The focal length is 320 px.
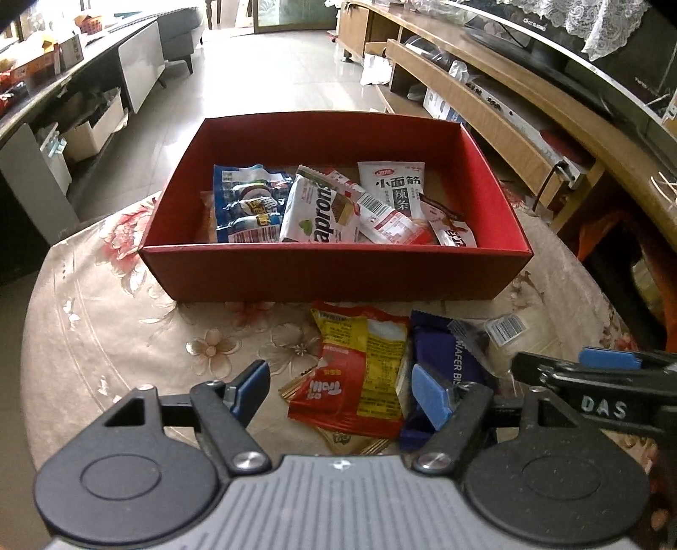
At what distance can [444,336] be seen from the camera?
0.717 ft

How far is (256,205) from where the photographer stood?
22.0cm

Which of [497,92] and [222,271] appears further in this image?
[497,92]

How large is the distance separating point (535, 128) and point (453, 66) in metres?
0.239

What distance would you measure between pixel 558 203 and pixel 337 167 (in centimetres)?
34.0

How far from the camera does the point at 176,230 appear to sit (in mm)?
217

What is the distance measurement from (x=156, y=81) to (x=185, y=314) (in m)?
1.637

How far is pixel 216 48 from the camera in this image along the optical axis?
4.745 ft

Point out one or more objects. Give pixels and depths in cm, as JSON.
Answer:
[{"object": "red box", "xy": [334, 271], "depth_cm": 20.2}, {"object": "red-and-yellow packet", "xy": [360, 372], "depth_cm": 18.8}, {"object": "dark blue wafer packet", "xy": [449, 356], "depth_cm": 21.2}, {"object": "long wooden TV shelf", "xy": [474, 108], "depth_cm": 44.1}, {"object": "pale round snack", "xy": [504, 334], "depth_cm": 18.1}]

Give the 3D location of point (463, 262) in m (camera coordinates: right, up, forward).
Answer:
(0.081, 0.022, 0.197)

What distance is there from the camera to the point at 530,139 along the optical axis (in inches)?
14.84

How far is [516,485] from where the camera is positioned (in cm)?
4.7

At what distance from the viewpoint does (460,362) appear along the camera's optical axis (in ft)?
0.690

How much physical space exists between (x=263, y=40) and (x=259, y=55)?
43.8 cm

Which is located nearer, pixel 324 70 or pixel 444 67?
pixel 444 67

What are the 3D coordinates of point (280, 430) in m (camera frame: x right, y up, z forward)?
(-0.040, -0.088, 0.191)

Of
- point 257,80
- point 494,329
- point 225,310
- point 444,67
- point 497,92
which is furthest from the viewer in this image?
point 257,80

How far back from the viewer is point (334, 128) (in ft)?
0.924
